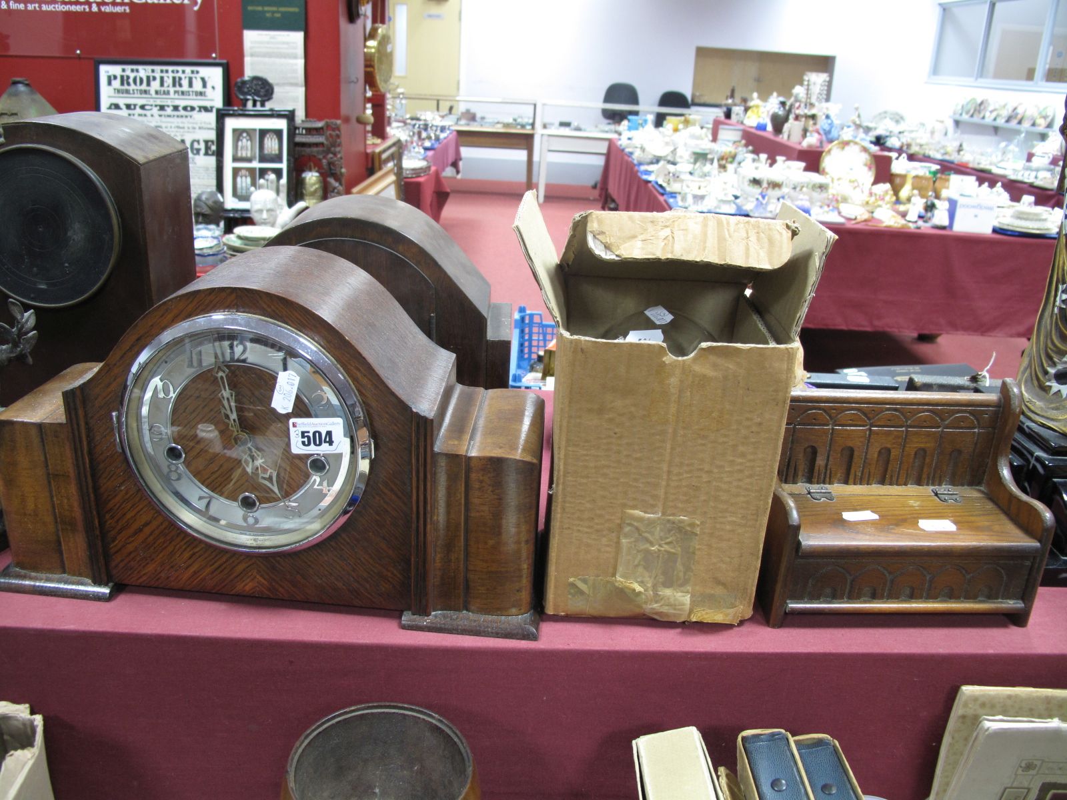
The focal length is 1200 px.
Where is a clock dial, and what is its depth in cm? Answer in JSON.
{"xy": [247, 433], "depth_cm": 84.8}
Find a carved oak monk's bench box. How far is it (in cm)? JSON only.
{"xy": [901, 507], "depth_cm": 96.2}
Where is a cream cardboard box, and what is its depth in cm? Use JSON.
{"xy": [668, 410], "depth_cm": 84.1}
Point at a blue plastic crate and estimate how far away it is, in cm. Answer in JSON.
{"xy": [527, 344], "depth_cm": 160.1}
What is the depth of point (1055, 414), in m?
1.059
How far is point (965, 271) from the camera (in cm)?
230.1
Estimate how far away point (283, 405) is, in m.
0.830
